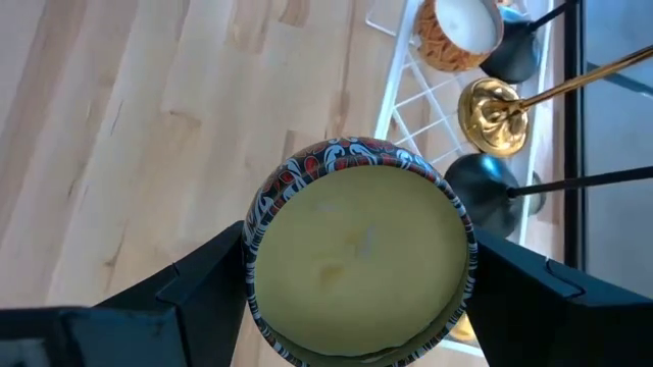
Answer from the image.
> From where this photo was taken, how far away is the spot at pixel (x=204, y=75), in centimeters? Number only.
36
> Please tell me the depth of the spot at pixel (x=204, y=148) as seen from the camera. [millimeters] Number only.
344
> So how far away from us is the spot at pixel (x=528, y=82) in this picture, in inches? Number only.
11
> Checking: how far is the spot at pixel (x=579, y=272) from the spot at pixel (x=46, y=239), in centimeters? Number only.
38
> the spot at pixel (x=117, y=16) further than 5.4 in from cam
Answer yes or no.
yes
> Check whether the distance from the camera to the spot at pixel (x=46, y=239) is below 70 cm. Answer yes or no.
yes
